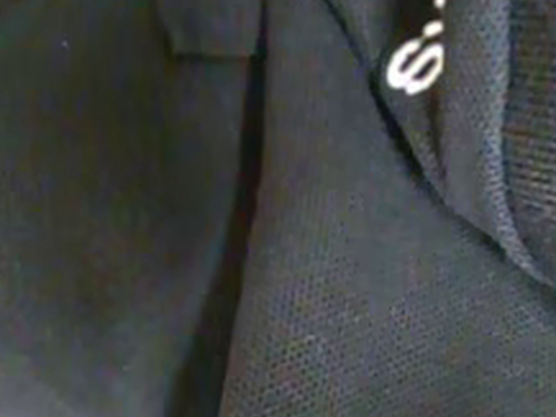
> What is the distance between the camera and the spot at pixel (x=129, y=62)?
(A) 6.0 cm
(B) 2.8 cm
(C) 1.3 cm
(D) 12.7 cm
D
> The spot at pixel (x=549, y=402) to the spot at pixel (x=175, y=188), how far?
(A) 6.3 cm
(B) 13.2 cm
A
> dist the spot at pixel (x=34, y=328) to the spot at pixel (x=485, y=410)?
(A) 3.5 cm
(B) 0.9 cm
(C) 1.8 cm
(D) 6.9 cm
D
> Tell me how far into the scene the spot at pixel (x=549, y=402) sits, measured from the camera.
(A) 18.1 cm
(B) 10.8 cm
B
